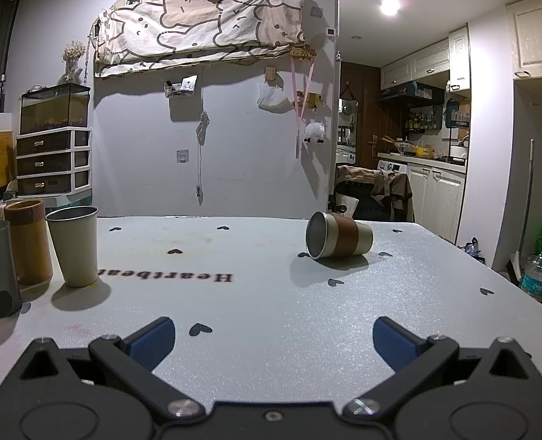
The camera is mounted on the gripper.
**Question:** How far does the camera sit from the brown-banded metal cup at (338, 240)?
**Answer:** 49.0 centimeters, roughly.

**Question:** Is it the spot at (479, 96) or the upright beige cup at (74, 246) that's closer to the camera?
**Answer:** Closer: the upright beige cup at (74, 246)

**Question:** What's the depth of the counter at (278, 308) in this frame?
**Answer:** About 35.8 centimeters.

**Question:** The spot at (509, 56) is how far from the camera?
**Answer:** I'd say 117.1 centimeters.

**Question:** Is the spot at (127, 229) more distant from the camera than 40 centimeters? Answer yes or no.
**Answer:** Yes.

